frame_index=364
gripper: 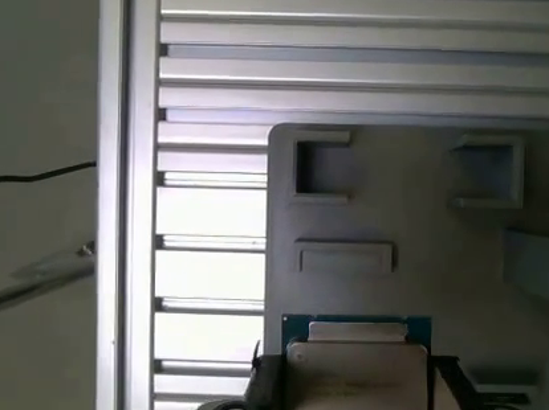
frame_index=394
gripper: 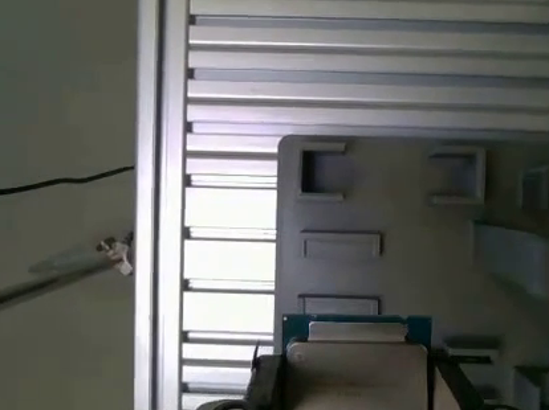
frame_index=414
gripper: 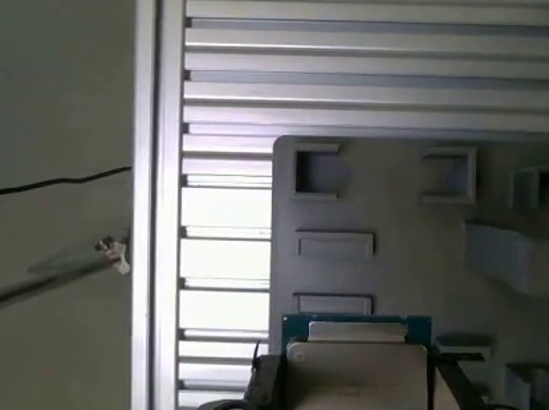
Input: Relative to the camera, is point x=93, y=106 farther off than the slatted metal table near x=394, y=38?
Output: yes
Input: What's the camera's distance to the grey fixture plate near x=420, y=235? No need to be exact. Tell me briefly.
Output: Maybe 382 mm.
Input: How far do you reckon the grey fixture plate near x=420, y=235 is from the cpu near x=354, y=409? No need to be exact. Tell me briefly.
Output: ~246 mm
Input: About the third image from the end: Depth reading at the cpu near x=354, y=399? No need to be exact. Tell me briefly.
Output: I'd say 153 mm.
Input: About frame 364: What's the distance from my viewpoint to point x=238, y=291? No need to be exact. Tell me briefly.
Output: Around 330 mm.
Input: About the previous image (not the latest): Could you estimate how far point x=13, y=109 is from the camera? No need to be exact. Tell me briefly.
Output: Somewhere near 1296 mm.
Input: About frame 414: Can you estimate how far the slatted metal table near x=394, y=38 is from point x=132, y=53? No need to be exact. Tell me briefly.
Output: 1002 mm or so.
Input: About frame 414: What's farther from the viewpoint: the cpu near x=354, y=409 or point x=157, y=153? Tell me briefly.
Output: I think point x=157, y=153.
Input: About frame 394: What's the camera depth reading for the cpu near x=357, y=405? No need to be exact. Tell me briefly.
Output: About 153 mm from the camera.
